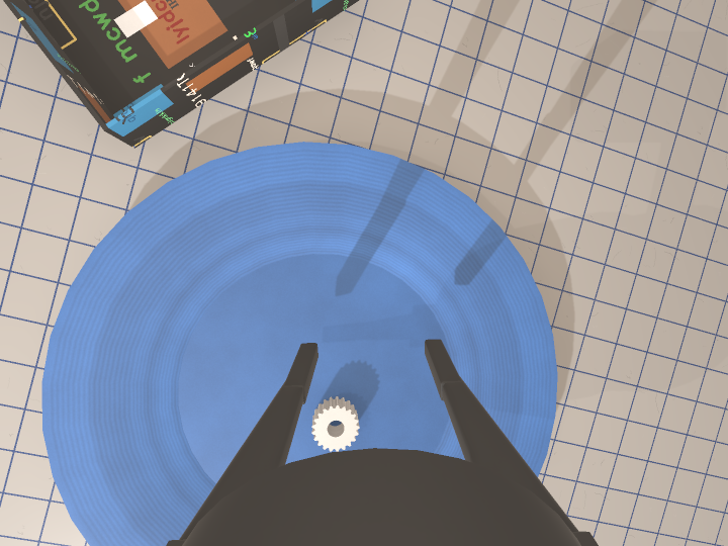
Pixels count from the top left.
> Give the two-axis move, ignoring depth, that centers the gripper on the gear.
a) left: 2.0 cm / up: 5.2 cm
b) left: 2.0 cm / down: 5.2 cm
b) left: 2.0 cm / down: 5.2 cm
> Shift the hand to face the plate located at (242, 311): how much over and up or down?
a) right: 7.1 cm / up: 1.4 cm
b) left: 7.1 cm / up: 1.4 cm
b) left: 7.1 cm / up: 1.4 cm
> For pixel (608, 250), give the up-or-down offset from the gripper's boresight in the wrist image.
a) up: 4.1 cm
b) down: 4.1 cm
a) up: 4.1 cm
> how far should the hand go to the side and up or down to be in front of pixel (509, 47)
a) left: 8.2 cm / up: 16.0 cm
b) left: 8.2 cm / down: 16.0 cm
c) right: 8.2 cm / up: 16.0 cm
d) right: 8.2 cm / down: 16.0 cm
c) right: 8.2 cm / up: 16.0 cm
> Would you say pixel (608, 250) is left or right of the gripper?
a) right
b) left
a) right
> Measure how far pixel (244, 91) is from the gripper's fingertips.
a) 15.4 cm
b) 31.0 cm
a) 15.4 cm
